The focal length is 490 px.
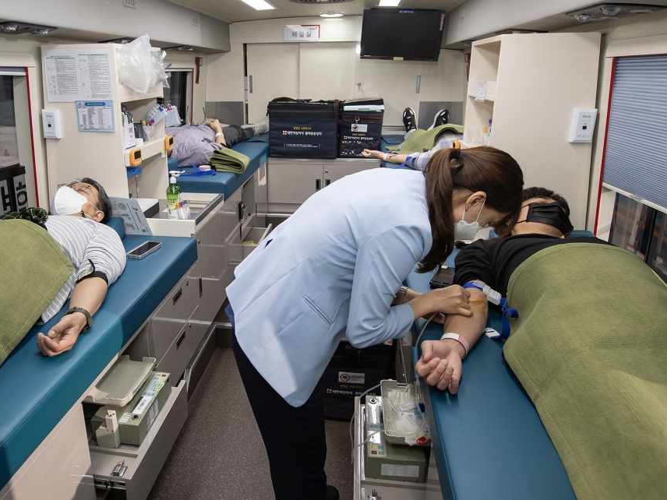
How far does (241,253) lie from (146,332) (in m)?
1.92

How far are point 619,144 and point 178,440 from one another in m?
2.78

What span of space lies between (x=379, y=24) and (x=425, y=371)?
16.6 ft

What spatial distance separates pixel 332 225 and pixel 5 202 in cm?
214

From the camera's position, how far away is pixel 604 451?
1126mm

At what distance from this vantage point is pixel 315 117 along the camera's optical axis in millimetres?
5102

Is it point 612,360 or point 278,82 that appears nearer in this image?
point 612,360

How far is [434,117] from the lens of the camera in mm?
6195

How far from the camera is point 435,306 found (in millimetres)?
1543

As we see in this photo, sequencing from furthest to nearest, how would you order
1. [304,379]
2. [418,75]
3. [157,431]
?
1. [418,75]
2. [157,431]
3. [304,379]

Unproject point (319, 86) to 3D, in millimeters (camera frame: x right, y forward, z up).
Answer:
(-185, 6232, 2074)

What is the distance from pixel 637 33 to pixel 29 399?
118 inches

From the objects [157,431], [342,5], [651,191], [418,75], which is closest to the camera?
[157,431]

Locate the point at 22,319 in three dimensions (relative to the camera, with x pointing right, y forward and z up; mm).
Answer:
(-1055, 1640, -237)

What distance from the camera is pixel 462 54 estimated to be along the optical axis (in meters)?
6.01

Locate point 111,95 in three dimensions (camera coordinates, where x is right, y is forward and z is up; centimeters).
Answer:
(-122, 265, 85)

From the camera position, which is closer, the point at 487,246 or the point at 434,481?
the point at 434,481

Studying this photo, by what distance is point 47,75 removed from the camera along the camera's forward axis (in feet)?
8.78

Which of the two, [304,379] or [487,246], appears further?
[487,246]

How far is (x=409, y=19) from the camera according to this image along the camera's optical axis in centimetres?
553

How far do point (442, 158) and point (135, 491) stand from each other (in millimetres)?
1587

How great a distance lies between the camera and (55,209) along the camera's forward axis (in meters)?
2.44

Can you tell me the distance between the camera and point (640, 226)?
2.60 meters
